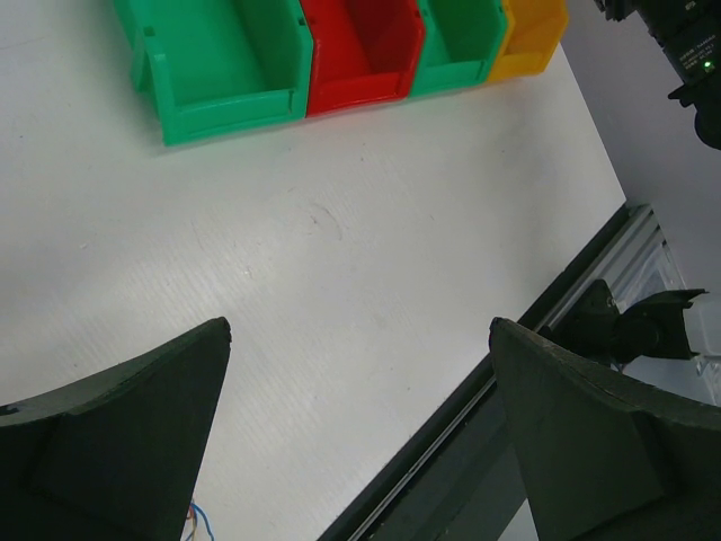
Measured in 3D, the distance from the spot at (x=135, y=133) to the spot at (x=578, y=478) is 36 centimetres.
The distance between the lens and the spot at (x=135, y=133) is 33 centimetres.
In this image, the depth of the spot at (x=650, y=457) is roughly 7 centimetres.
